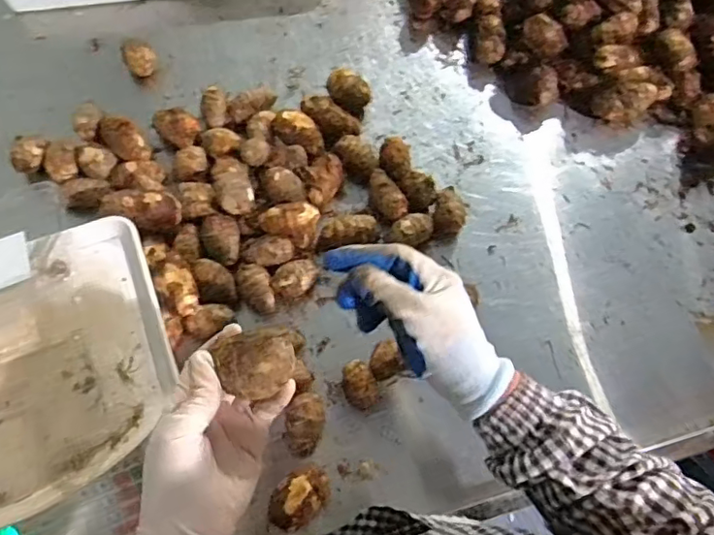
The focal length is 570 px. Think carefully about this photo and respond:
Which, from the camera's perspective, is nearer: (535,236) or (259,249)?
(259,249)

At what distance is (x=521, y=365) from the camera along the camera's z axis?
2.124 ft

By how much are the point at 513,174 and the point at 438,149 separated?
4.10 inches

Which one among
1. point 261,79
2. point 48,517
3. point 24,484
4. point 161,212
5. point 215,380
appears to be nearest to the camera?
point 215,380

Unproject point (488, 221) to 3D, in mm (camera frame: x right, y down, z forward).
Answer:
(166, -58, 722)

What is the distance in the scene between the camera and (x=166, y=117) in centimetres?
70.6

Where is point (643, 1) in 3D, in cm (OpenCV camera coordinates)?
(38.9, -36.1, 77.5)

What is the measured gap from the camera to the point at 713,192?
0.775 metres

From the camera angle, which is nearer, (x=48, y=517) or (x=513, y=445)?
(x=513, y=445)

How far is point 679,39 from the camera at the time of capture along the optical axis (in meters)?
0.758

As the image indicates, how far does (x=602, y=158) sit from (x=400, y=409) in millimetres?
449

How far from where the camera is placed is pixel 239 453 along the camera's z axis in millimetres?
387

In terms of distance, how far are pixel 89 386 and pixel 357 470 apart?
0.891 feet

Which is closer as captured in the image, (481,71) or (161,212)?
(161,212)

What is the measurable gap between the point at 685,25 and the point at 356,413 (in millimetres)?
693

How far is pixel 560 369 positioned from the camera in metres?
0.643

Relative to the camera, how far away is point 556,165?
0.748 meters

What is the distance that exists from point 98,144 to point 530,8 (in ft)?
1.990

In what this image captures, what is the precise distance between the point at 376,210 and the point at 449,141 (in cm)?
15.3

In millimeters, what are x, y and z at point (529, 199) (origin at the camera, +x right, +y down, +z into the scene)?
(220, -87, 730)

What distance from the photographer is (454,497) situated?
825 mm

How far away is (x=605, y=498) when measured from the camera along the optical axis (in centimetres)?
37.6

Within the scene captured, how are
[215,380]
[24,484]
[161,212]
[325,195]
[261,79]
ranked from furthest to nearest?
[261,79], [325,195], [161,212], [24,484], [215,380]
